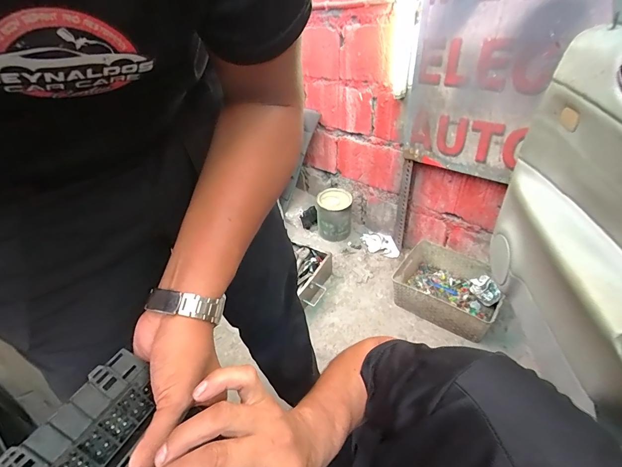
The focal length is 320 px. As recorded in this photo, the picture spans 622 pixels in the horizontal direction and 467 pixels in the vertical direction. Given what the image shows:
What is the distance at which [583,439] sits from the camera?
0.226 metres

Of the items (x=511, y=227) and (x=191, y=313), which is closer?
(x=191, y=313)

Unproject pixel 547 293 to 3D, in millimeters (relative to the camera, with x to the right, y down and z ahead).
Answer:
(421, 107, 569)

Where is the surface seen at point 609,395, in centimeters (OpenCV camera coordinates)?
(38.9, 21.1, 41.7)

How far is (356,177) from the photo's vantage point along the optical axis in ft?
4.971

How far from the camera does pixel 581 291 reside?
45.0cm

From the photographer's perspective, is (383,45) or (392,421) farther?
(383,45)

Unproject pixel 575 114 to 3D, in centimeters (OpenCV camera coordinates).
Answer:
(40.0, -18.1, 48.4)

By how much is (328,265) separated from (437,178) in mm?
554

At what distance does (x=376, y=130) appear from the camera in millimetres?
1323

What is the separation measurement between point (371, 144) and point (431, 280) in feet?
2.027

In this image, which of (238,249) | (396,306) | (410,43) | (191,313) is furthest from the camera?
(396,306)

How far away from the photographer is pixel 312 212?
157.5 centimetres

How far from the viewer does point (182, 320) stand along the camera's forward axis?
0.849ft

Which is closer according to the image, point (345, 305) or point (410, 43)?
point (410, 43)

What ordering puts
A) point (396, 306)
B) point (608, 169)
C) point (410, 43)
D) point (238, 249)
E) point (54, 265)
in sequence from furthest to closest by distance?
point (396, 306), point (410, 43), point (608, 169), point (54, 265), point (238, 249)

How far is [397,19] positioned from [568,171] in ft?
2.645

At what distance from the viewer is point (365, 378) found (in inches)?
15.10

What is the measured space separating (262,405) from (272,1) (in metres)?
0.289

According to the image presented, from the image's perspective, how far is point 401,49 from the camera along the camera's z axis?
1.066 meters

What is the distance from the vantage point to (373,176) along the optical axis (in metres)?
1.437

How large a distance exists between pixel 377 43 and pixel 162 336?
3.994 ft

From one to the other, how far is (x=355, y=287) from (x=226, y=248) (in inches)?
41.96
